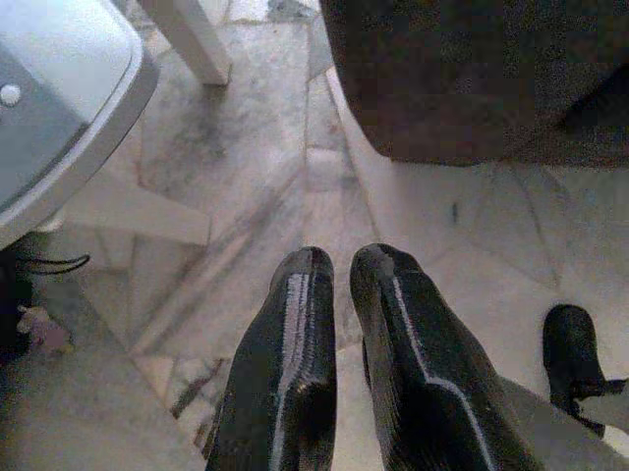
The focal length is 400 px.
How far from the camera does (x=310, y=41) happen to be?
71.9 cm

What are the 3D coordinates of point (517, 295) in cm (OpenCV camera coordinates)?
(31.3, 9.6, 61.8)

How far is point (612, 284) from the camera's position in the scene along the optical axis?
607mm

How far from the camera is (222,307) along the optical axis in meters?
0.677

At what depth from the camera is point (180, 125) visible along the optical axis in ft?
2.386

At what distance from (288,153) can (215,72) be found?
185 mm

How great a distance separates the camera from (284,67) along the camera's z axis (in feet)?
2.361

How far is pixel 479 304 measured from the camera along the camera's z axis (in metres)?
0.622

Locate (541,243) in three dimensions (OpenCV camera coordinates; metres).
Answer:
(0.352, 0.014, 0.621)

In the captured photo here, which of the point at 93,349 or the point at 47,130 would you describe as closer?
the point at 47,130

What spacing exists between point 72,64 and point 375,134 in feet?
0.959

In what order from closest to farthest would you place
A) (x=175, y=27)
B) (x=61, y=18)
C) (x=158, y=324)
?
1. (x=61, y=18)
2. (x=175, y=27)
3. (x=158, y=324)

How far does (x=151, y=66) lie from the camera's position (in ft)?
1.025

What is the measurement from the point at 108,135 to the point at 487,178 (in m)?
0.554

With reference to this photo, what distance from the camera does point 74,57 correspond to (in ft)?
0.957

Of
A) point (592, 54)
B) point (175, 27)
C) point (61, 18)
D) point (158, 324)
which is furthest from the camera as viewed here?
point (158, 324)

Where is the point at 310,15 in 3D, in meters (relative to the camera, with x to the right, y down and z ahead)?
(-0.015, -0.407, 0.726)

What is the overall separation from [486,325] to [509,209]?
18.8 cm

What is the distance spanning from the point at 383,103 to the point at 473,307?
40.3 centimetres

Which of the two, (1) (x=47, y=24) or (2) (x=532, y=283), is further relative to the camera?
(2) (x=532, y=283)

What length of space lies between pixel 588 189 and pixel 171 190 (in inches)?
27.48

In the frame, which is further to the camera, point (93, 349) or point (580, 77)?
point (93, 349)

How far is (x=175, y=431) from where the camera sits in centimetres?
66.5
